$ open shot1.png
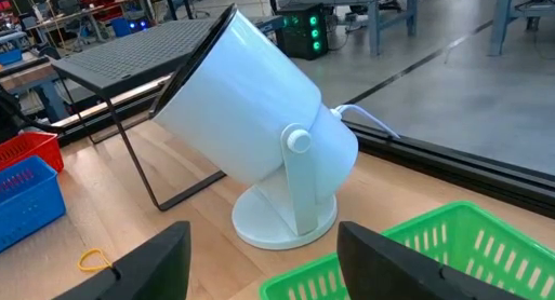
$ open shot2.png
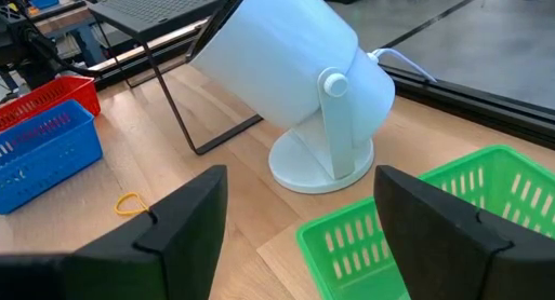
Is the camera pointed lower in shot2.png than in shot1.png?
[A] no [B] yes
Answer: B
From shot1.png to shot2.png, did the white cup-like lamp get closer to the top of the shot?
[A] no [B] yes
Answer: B
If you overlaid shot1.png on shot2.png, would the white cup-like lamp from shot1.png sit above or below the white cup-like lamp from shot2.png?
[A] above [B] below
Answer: B
